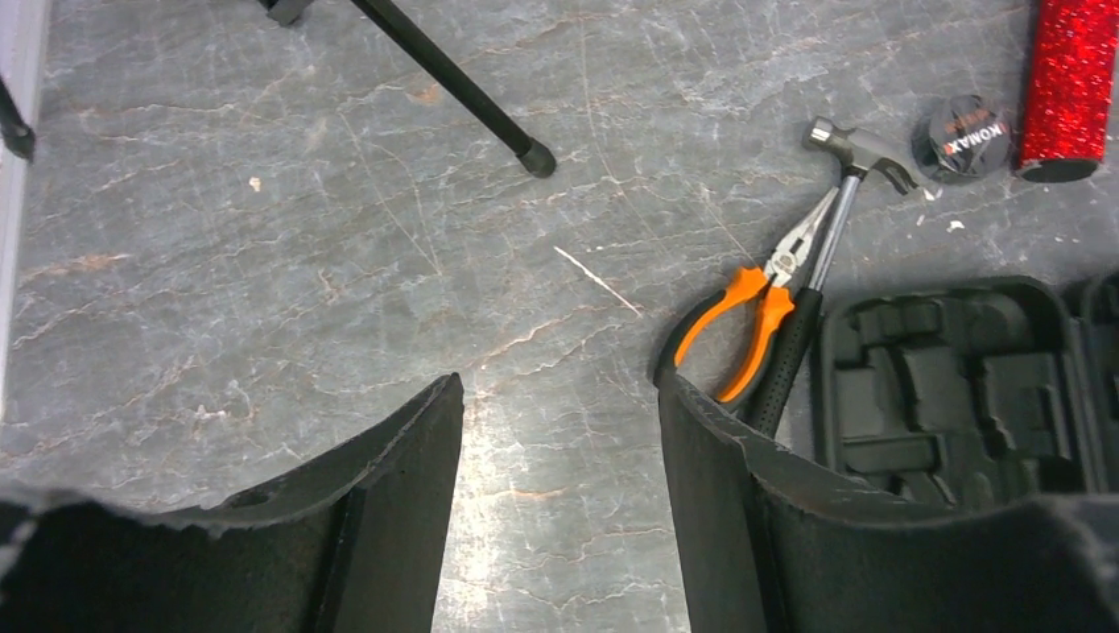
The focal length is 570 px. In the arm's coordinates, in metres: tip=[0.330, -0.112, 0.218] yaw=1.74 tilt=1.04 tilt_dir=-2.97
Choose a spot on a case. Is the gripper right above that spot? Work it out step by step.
Case: at (965, 409)
Spot straight below the gripper: (568, 402)
Offset right in the image ≈ 0.227 m
Offset up in the image ≈ -0.006 m
Image right, in the arm's axes = (cos(yaw), sin(yaw)) = (cos(1.74), sin(1.74)) = (-0.168, 0.986)
Image up, in the arm's axes = (-sin(yaw), cos(yaw)) = (-0.986, -0.168)
Move = offset right × image right + offset up × image up = 0.227 × (-0.168, 0.986) + (-0.006) × (-0.986, -0.168) = (-0.032, 0.225) m
Target = tip + move = (0.330, -0.112) + (-0.032, 0.225) = (0.298, 0.113) m
Length of the move = √((-0.032)² + 0.225²) = 0.227 m
Lined up (within 0.02 m)? 0.227 ≥ 0.02, so no
